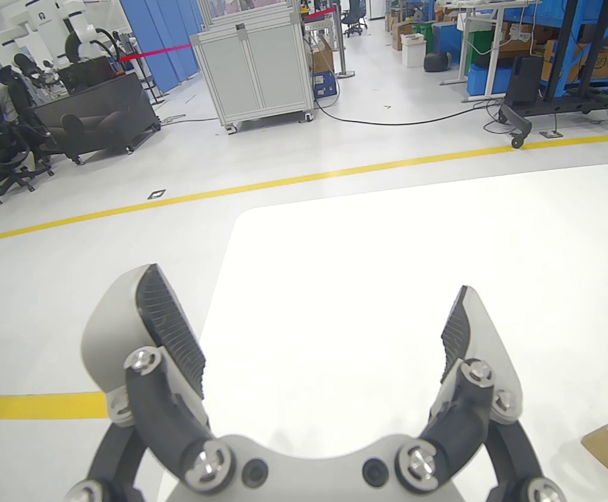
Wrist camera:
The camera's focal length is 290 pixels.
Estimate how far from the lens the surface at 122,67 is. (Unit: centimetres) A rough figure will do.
about 336 centimetres
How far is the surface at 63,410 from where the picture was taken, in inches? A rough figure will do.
about 38 inches
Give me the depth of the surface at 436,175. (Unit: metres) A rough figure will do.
about 1.73 metres
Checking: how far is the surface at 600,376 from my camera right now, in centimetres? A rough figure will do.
about 19 centimetres
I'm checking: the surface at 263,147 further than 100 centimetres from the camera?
yes
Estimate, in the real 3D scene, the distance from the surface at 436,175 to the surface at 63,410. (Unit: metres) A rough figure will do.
about 2.12 metres
